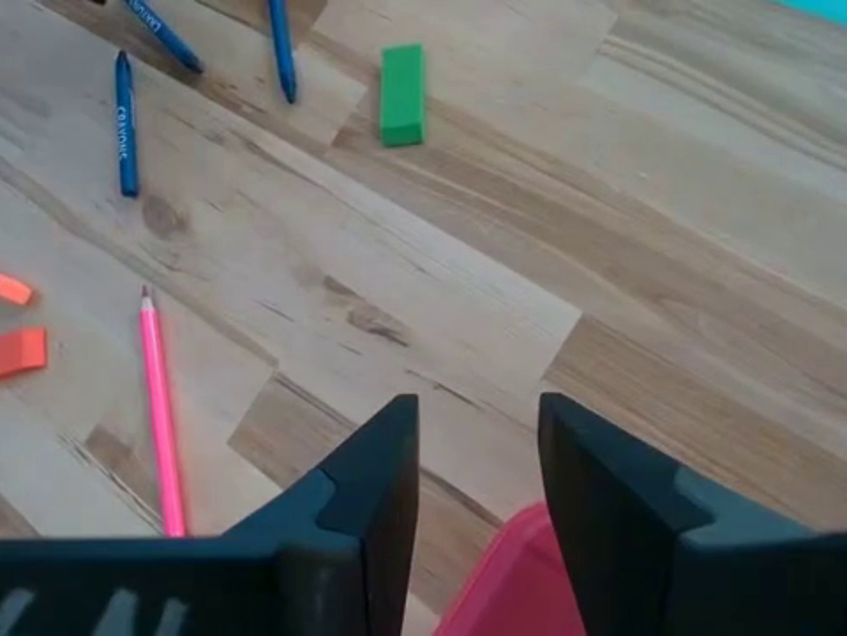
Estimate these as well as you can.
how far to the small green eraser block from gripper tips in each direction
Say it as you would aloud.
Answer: Left two centimetres, then up eight centimetres, then forward twenty centimetres
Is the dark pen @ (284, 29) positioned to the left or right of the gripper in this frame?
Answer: Left
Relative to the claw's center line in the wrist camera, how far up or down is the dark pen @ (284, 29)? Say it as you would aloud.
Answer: Up nine centimetres
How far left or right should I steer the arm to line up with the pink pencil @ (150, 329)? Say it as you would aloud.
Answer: Left fifteen centimetres
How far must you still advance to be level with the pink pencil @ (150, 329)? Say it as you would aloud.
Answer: Sixteen centimetres
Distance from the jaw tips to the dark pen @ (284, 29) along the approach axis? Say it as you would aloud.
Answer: Twenty-three centimetres
